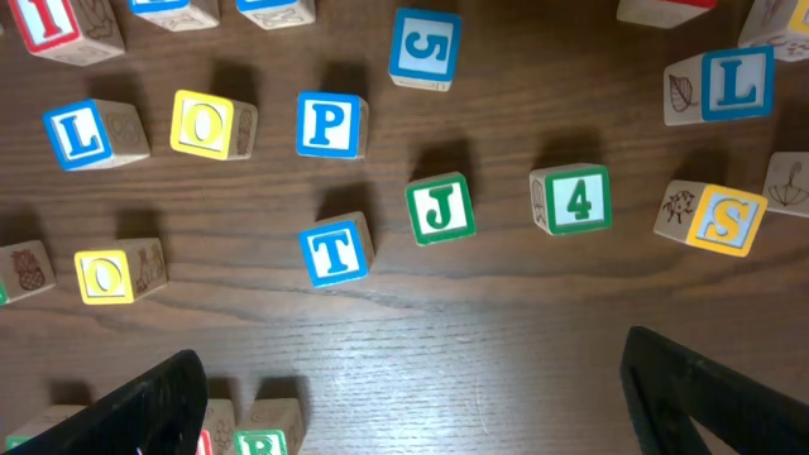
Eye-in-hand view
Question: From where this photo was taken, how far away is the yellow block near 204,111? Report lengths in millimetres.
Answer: 199

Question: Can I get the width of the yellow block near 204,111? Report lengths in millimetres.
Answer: 30

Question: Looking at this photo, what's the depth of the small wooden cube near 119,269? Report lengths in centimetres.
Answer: 21.7

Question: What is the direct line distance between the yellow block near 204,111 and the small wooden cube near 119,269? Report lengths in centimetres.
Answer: 9.8

